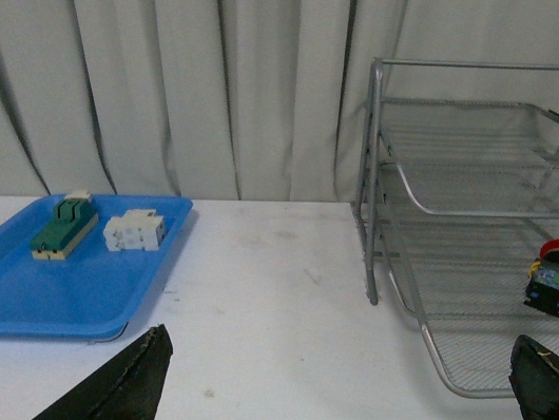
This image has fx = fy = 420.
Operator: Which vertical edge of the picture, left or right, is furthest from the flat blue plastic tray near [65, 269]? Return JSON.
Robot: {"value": "right"}
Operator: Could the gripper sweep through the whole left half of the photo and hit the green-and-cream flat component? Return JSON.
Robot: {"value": "yes"}
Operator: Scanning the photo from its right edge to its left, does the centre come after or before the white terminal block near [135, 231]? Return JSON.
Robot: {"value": "before"}
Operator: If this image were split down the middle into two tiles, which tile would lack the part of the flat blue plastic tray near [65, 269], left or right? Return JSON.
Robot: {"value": "right"}
